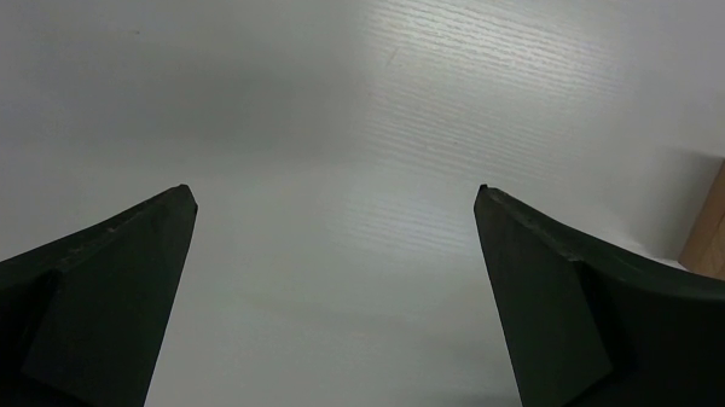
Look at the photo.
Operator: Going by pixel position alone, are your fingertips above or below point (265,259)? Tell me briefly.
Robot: In the image, the fingertips are above point (265,259).
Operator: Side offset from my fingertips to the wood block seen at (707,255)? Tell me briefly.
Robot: It's 22.4 cm right.
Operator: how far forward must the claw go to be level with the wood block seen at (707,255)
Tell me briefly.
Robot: Still 4.6 cm.
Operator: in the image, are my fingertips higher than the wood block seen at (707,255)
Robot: Yes.
